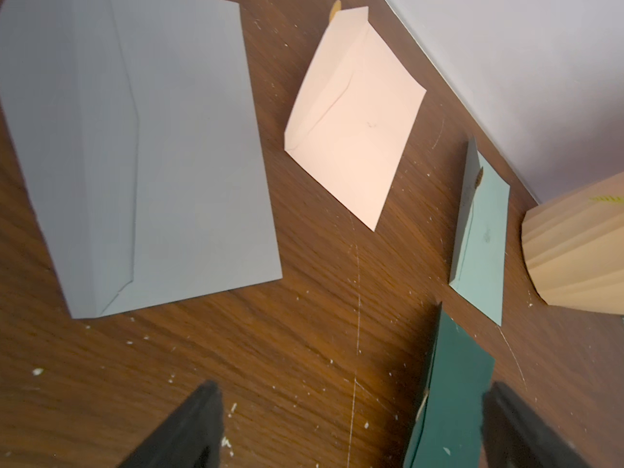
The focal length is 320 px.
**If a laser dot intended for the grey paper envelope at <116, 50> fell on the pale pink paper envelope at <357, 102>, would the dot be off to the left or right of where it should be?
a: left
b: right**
b

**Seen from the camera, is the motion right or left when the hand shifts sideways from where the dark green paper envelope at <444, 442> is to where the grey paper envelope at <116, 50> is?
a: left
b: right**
a

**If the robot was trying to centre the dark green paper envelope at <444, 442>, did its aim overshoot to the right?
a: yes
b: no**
b

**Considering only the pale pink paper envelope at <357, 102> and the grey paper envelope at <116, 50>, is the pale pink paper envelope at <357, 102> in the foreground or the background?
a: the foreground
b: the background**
b

